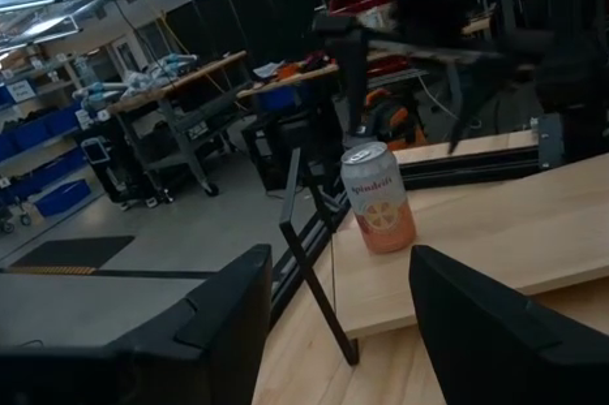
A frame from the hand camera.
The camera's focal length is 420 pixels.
Checking: how far is the pale peach can from my camera right now, in millimeters? Number only. Answer: 463
Relative to my gripper, is the pale peach can on the left or the right? Answer: right
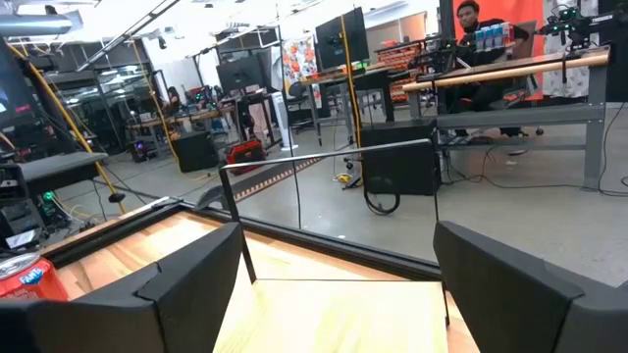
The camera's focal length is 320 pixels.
Checking: how far is the red can at column 29, row 279 from my camera right now, in millimeters? Number only. Answer: 334
Relative to my gripper, is the red can at column 29, row 279 on the left or the right? Answer: left
